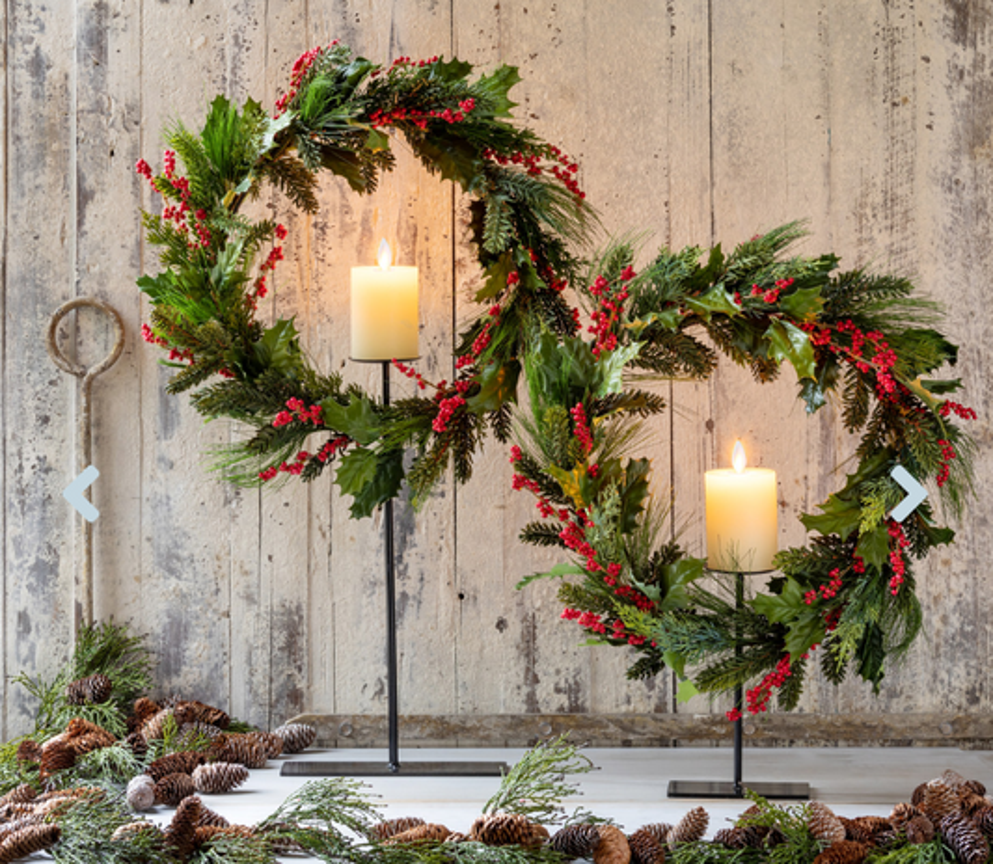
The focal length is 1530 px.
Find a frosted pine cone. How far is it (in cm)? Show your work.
Position in the image: (420, 835)
Endpoints: (386, 840), (449, 831)
Apparent size = sqrt((449 - 386)^2 + (840 - 831)^2) = 64 px
Real size: about 6.3 cm
Distance from the camera = focal length * real size / apparent size = 1530 * 6.3 / 64 = 150.6 cm
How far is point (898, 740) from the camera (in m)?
1.895
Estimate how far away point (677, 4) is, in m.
1.892
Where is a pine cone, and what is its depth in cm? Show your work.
Position in the image: (507, 831)
Endpoints: (472, 827), (546, 835)
Apparent size = sqrt((546 - 472)^2 + (835 - 827)^2) = 74 px
Real size: about 7.3 cm
Distance from the camera = focal length * real size / apparent size = 1530 * 7.3 / 74 = 150.9 cm
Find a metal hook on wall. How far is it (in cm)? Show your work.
Position in the image: (84, 440)
Endpoints: (84, 298), (84, 622)
Apparent size = 622 - 298 = 324 px
Real size: about 40.6 cm
Distance from the camera = focal length * real size / apparent size = 1530 * 40.6 / 324 = 191.7 cm
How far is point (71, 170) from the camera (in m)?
1.926
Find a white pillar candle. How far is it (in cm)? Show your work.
Position in the image: (740, 516)
Endpoints: (740, 442), (742, 572)
Apparent size = sqrt((742 - 740)^2 + (572 - 442)^2) = 130 px
Real size: about 13.9 cm
Distance from the camera = focal length * real size / apparent size = 1530 * 13.9 / 130 = 163.6 cm
